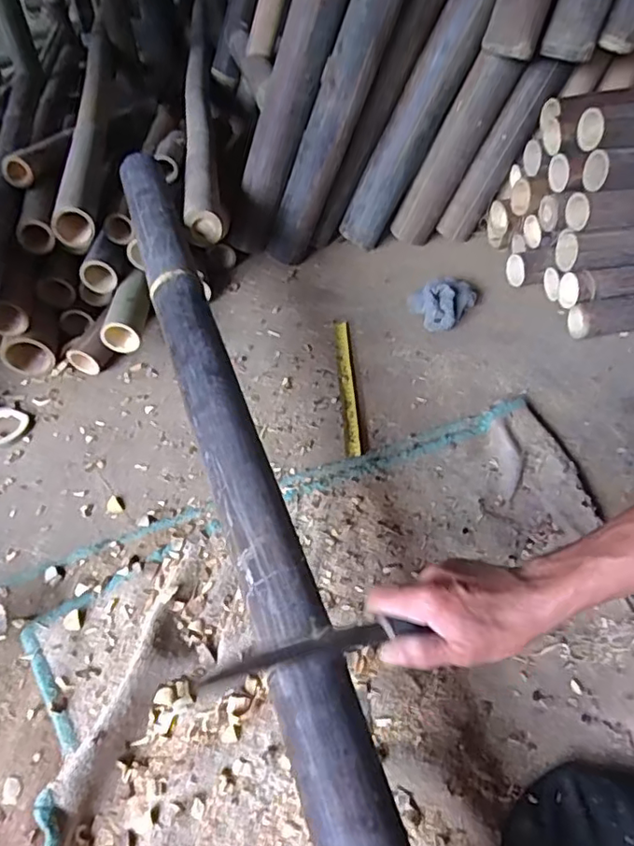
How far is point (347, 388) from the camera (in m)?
0.89
